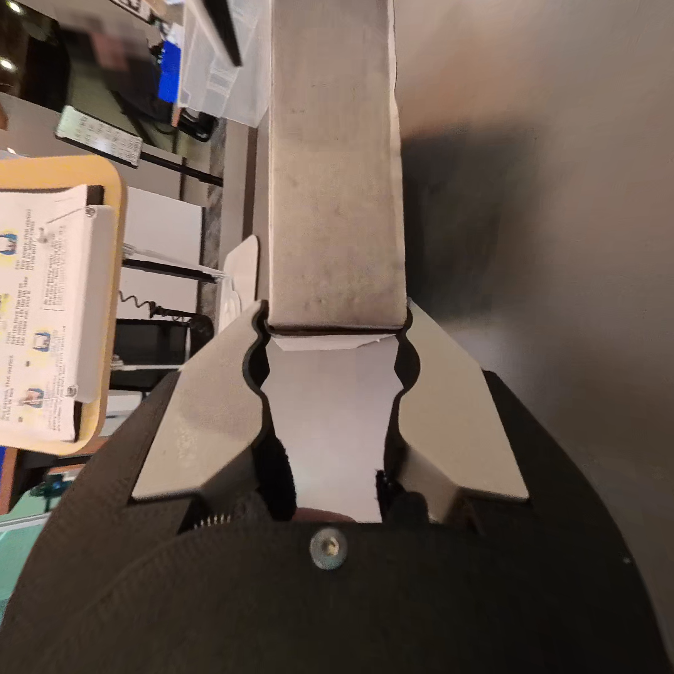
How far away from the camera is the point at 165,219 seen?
14.034 feet

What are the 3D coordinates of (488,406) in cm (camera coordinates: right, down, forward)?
(3.9, 1.8, 8.0)

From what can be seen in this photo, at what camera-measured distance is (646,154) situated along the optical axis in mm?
104

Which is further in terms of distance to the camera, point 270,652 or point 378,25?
point 378,25

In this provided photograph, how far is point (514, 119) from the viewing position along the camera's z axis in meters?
0.140

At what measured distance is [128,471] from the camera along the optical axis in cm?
6.4

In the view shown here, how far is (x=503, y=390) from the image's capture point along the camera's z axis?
0.085 metres

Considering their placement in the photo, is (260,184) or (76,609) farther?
(260,184)

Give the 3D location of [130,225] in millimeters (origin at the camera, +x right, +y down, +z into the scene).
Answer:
(-2698, -1454, 3989)

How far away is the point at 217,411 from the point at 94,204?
394 mm

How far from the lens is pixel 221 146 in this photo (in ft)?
13.490

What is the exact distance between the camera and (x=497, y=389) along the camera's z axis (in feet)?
0.279

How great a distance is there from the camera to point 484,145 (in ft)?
0.497

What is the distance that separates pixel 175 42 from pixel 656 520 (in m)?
2.976

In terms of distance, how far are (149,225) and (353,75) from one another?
495.9 cm

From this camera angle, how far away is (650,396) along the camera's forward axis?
10.0cm

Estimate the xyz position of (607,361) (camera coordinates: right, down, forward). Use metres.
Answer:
(0.093, 0.009, 0.109)

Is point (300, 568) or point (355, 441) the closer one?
point (300, 568)

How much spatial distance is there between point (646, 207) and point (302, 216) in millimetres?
115

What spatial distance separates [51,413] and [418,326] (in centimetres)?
42.3

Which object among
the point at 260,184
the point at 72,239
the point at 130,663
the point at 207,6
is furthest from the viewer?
the point at 260,184

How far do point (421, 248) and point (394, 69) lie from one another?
8.4 centimetres

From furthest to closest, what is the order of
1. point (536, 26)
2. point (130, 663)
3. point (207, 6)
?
point (536, 26) > point (207, 6) > point (130, 663)
